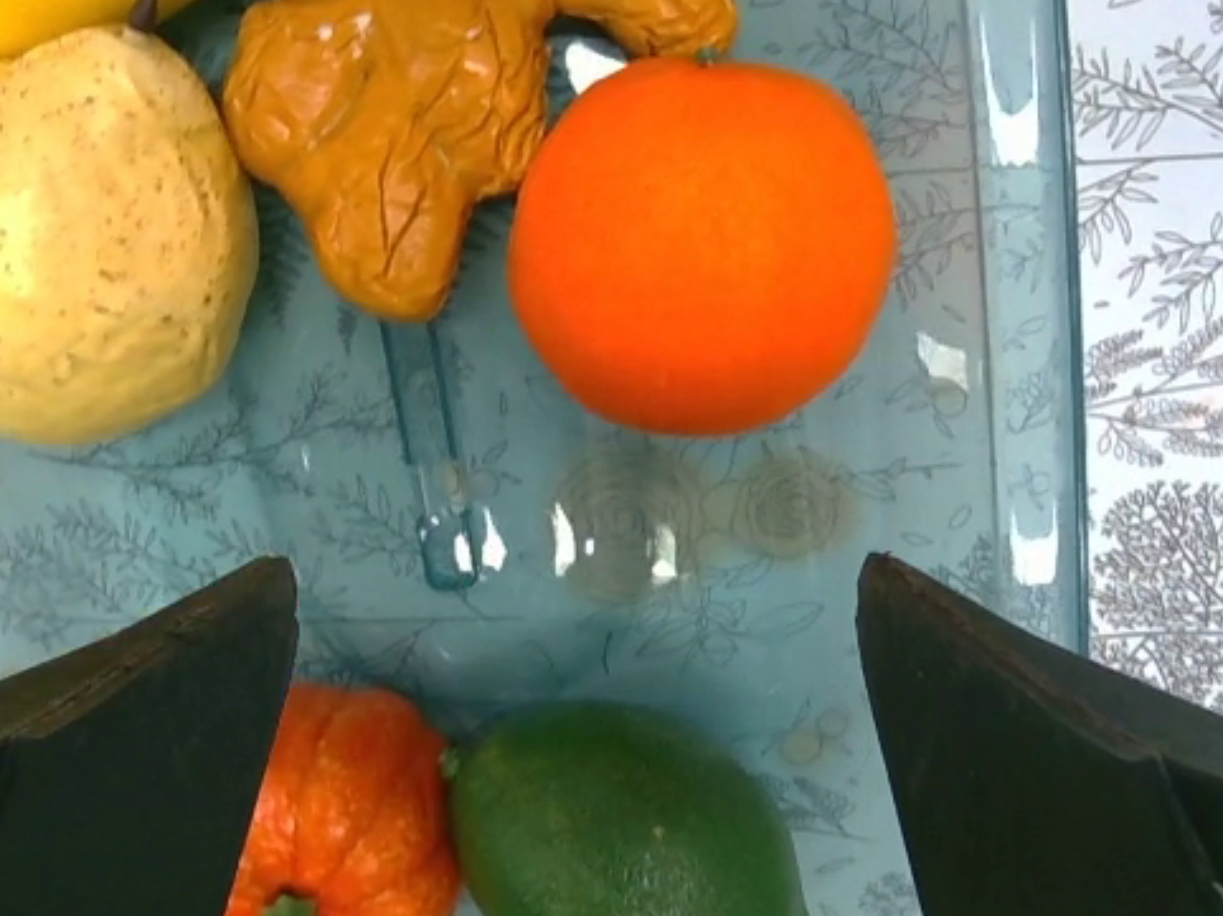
Benchmarked against the blue dish at (496,546), is the yellow fruit at (62,216) farther or closer from the viewer's standpoint?
1. closer
2. farther
Answer: 1
Versus the yellow fruit at (62,216), is the brown ginger root at (384,95) further right or further left in the image?
1. left
2. right
Answer: 2
From the camera's view, does the brown ginger root at (384,95) sit to the right or to the left of the orange fruit at (704,234)?
1. right
2. left
Answer: 2
With the orange fruit at (704,234) as reference, choose right or left: where is the blue dish at (496,546) in the image?
1. left
2. right
Answer: 1
Quick one: is the blue dish at (496,546) farther from the lens than the orange fruit at (704,234), or closer?
1. farther
2. closer
Answer: 1
Ignoring horizontal offset, is the brown ginger root at (384,95) down or up from the orange fruit at (704,234) in the frame?
1. down
2. up
Answer: 2
Is the orange fruit at (704,234) too big across to fit between gripper fingers set to 90mm?
1. Yes
2. No
Answer: 2
In the displayed image, does the brown ginger root at (384,95) lie down or up relative to the blue dish at (496,546)?
1. down
2. up
Answer: 2
